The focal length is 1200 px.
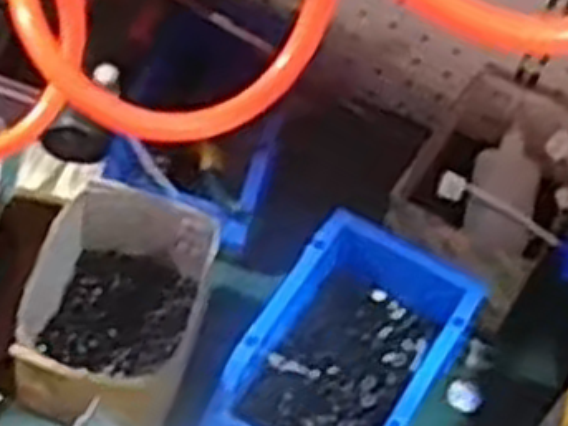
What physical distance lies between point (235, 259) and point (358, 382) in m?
0.125

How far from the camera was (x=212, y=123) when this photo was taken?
0.516m

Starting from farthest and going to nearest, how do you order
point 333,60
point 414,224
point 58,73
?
point 333,60 > point 414,224 > point 58,73

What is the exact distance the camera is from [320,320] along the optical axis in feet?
2.797

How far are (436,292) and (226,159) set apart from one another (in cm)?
17.4

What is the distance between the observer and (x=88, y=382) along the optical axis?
74.3 cm

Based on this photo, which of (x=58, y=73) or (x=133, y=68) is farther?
(x=133, y=68)

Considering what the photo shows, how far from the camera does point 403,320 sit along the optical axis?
86.1 centimetres

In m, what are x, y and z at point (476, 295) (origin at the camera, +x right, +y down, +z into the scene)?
(0.125, 0.055, 0.816)

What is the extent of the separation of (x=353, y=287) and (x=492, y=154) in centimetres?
14.4

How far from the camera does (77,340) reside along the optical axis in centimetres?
81.8

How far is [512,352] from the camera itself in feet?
2.909

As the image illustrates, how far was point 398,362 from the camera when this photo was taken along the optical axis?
84.9 centimetres

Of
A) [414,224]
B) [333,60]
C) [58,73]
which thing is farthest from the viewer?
[333,60]

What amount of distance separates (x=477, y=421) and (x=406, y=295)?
0.099 meters

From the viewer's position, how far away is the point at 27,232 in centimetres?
90.2

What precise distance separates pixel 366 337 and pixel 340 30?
9.29 inches

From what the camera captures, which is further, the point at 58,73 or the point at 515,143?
the point at 515,143

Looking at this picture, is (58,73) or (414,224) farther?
(414,224)

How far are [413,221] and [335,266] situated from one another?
0.230 feet

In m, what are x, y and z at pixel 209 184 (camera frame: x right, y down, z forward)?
(-0.054, -0.020, 0.876)

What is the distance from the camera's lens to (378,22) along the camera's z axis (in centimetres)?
92.1

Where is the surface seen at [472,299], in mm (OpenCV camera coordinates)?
(123, 57, 815)
